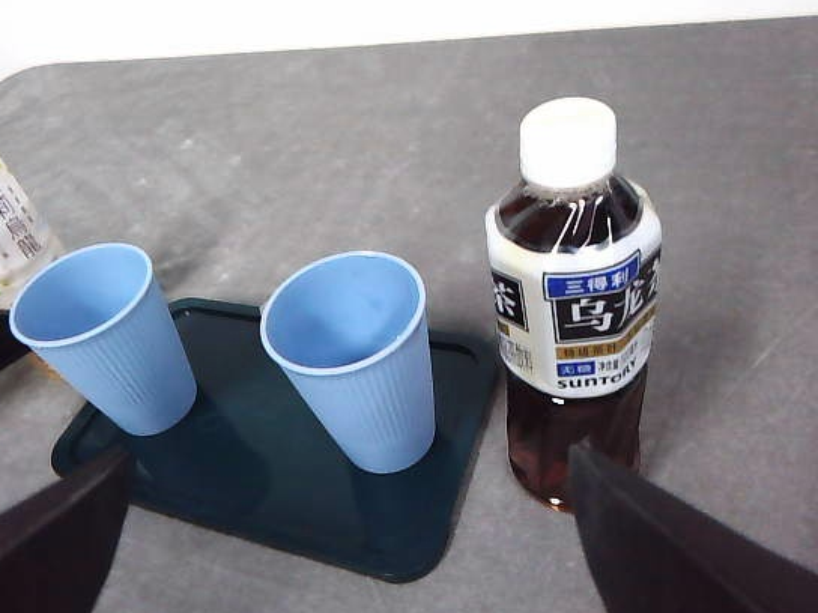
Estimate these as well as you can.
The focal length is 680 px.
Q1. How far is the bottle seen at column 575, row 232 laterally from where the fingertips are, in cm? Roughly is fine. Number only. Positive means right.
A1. +8

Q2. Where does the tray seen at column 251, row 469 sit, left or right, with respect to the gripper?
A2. left

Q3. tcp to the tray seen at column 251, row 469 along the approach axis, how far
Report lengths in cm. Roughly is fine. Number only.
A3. 24

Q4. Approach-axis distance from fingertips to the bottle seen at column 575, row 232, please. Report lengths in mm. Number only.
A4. 121

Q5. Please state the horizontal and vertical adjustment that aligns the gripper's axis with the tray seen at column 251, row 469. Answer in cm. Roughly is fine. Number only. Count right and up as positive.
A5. -6, -17

